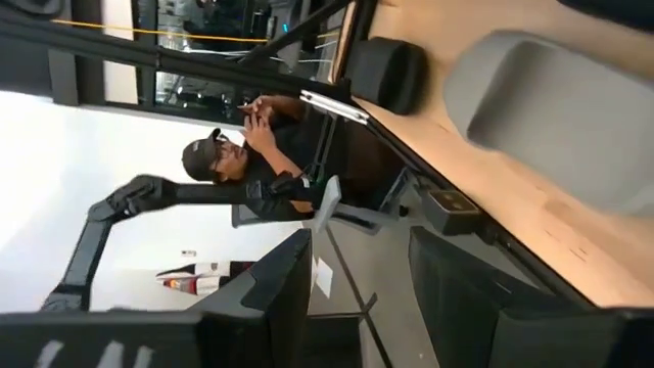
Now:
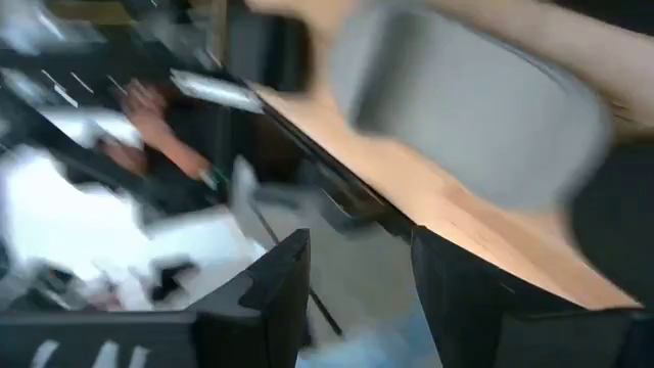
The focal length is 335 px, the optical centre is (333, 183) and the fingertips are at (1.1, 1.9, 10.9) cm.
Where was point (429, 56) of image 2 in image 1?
[545, 81]
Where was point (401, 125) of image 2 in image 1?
[509, 141]
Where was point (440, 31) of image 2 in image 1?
[560, 59]
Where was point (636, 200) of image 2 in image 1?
out of view
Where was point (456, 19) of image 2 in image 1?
[578, 51]
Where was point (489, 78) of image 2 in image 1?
[605, 102]
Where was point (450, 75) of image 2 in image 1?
[564, 98]
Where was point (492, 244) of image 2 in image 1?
[590, 256]
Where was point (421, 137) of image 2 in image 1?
[527, 151]
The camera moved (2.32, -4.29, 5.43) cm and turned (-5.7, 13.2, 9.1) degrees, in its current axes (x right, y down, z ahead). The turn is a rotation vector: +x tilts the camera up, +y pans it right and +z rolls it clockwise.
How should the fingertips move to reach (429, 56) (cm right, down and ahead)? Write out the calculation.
Same point in image 1: (545, 81)
Lens distortion: small
Corrected for the turn = (545, 81) rotated by (5.7, -13.2, -9.1) degrees = (436, 31)
Parallax in y = 31 - 56 = -25 px
Pixels from centre = 31 - 183 = -152 px
Depth = (focal length · move down - pixels from centre · move ahead) / parallax = (335 · (-4.29) - (-152) · 5.43) / (-25) = (-1437.15 - (-825.36)) / (-25) = -611.79 / (-25) = 24.5 cm
Right of the camera = (x - centre x) · depth / focal length = (429 - 333) · 24.5 / 335 = 7.0 cm
Down from the camera = (y - centre y) · depth / focal length = (56 - 183) · 24.5 / 335 = -9.3 cm
From the fingertips = (right, down, depth) - fingertips = (7.0, -9.3, 24.5) - (1.1, 1.9, 10.9) = (5.9, -11.2, 13.6) cm
Would closing now pinch that exact spot? no
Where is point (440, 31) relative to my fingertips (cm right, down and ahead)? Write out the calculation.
Same point in image 1: (560, 59)
Lens distortion: small
Corrected for the turn = (560, 59) rotated by (5.7, -13.2, -9.1) degrees = (446, 9)
Parallax in y = 9 - 31 = -22 px
Pixels from centre = 9 - 183 = -174 px
Depth = (focal length · move down - pixels from centre · move ahead) / parallax = (335 · (-4.29) - (-174) · 5.43) / (-22) = (-1437.15 - (-944.82)) / (-22) = -492.33 / (-22) = 22.4 cm
Right of the camera = (x - centre x) · depth / focal length = (440 - 333) · 22.4 / 335 = 7.2 cm
Down from the camera = (y - centre y) · depth / focal length = (31 - 183) · 22.4 / 335 = -10.2 cm
From the fingertips = (right, down, depth) - fingertips = (7.2, -10.2, 22.4) - (1.1, 1.9, 10.9) = (6.1, -12.1, 11.5) cm
Would closing now pinch that exact spot? no
